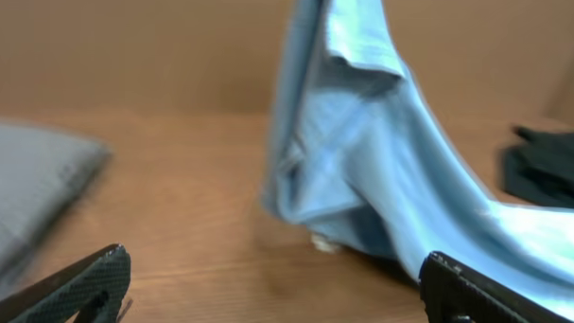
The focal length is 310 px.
Lateral shift needed to align the end effector with the blue cloth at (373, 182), in cm?
right 7.6

